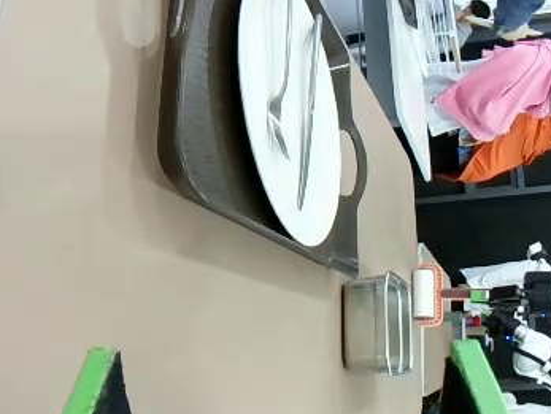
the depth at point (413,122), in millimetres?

I'd estimate 1573 mm.

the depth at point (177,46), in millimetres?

I'd estimate 346 mm.

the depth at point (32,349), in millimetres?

I'd estimate 226 mm.

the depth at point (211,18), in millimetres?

I'd estimate 403 mm.

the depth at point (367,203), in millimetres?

I'd estimate 842 mm.

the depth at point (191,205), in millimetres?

I'd estimate 365 mm.

